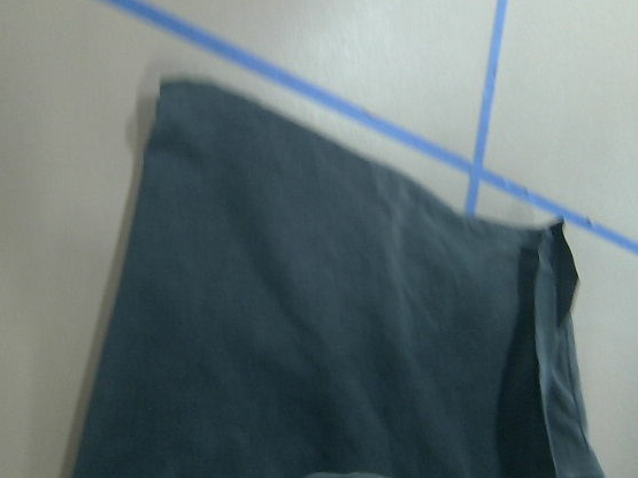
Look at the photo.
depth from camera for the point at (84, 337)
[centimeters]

26.1 centimeters

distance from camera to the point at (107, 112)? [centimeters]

27.9 centimeters

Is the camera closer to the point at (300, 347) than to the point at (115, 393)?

No

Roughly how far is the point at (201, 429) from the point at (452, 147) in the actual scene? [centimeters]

25.5 centimeters

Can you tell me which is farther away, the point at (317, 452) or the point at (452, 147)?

The point at (452, 147)

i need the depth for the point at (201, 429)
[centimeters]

27.6 centimeters

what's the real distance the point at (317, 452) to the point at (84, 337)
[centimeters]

14.5 centimeters

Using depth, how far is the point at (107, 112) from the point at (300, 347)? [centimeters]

16.6 centimeters

